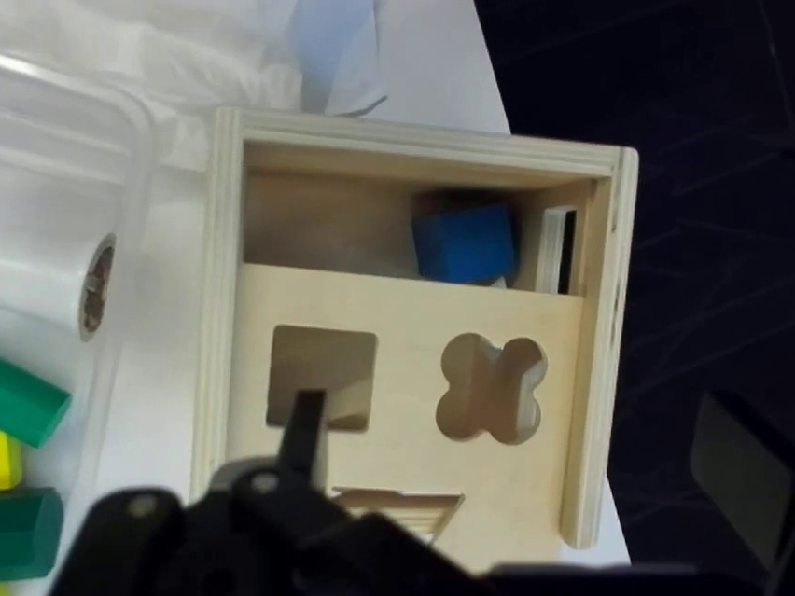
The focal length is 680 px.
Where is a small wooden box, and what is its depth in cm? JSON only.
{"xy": [324, 315], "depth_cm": 22.2}
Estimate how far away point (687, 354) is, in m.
1.24
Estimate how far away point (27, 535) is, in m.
0.30
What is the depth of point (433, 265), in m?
0.31
